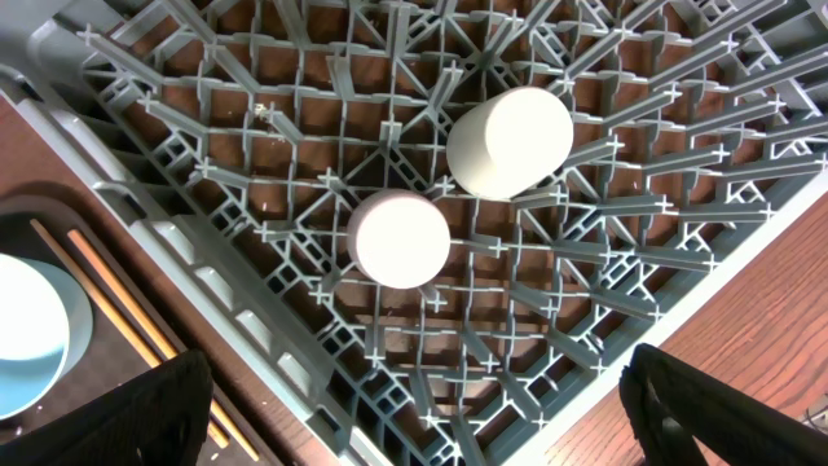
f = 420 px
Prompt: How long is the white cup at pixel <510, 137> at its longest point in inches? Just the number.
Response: 3.5

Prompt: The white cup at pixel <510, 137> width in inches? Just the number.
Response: 2.4

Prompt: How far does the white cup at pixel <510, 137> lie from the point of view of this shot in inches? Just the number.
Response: 10.1

